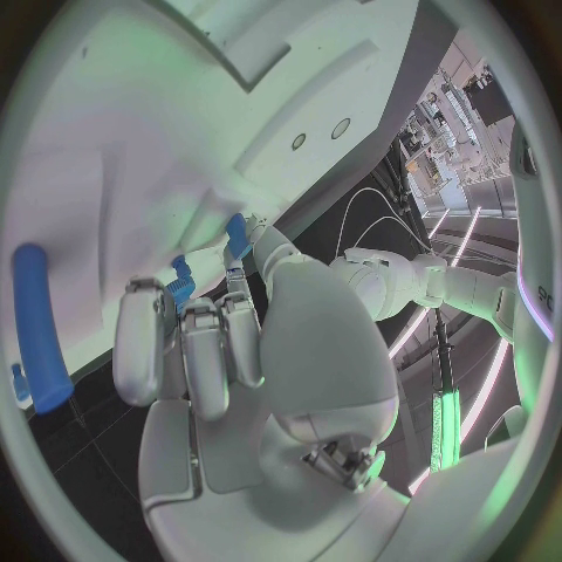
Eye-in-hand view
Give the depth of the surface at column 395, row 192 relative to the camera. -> About 20.5 inches.
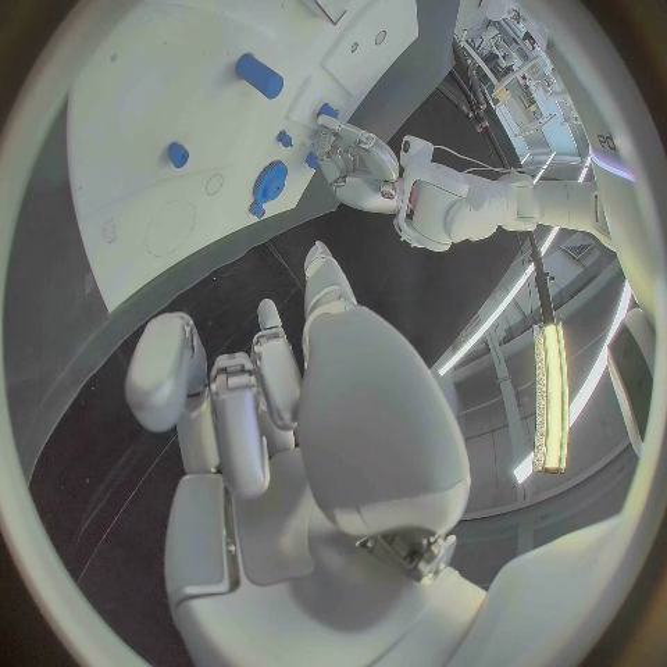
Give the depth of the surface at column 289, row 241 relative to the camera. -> About 39.6 inches.
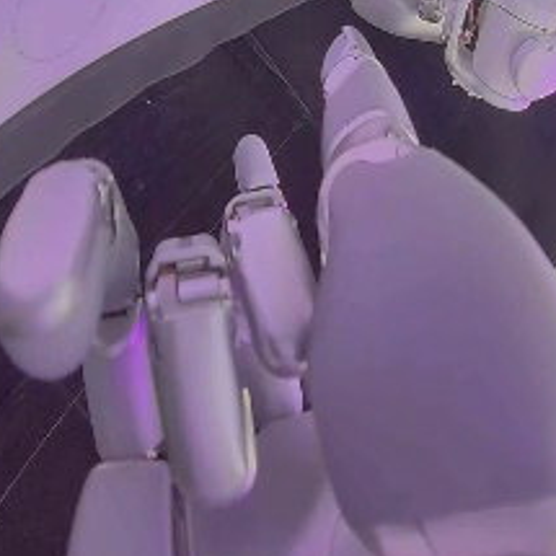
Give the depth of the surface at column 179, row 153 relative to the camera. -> About 33.1 inches.
